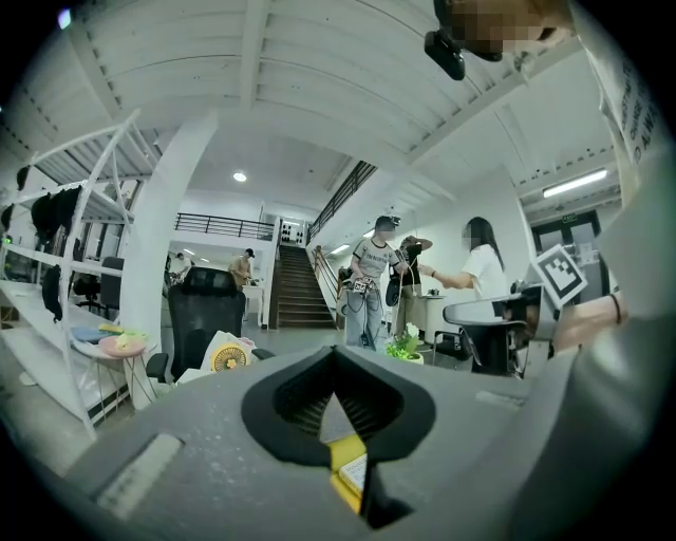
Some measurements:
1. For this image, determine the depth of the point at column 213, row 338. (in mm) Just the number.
801
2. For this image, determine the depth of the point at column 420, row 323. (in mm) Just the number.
2315
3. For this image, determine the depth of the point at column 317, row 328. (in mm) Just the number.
3153
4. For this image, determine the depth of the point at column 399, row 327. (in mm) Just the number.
2355
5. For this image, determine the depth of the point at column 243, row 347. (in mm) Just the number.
874
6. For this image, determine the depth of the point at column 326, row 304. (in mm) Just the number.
3904
